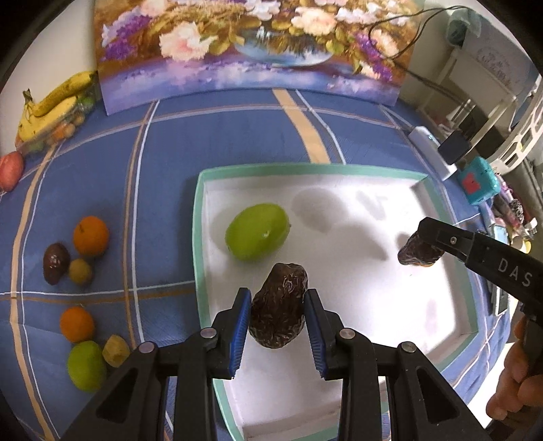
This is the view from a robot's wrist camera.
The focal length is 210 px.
Let me check the distance from point (325, 68) to point (320, 408). Report lengths in inches. Leave out the unit.
18.4
Locate a green fruit with one point.
(258, 231)
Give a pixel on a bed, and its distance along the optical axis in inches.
Not found.
Quick one: depth of the dark wrinkled avocado at (280, 304)? Report lengths in inches. Leave out the unit.
4.3
